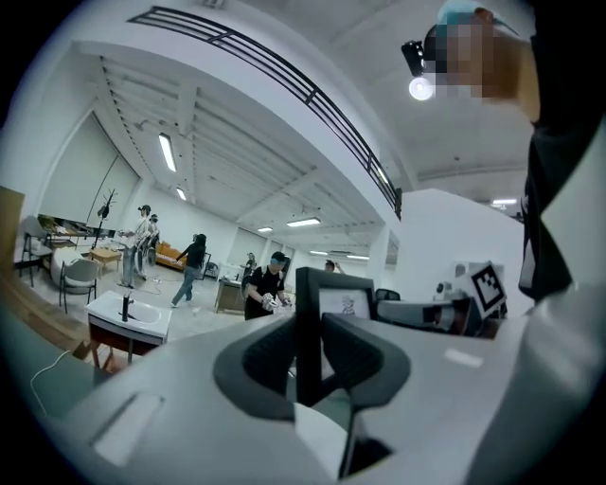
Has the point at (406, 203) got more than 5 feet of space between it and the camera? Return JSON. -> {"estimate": true}
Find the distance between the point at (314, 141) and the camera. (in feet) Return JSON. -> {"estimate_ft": 4.2}
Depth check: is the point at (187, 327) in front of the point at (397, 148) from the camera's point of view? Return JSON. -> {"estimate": true}
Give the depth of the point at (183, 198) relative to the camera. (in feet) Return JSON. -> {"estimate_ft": 12.1}
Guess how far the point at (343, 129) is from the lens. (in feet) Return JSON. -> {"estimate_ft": 6.5}
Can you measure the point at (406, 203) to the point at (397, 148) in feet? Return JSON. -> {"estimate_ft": 5.8}
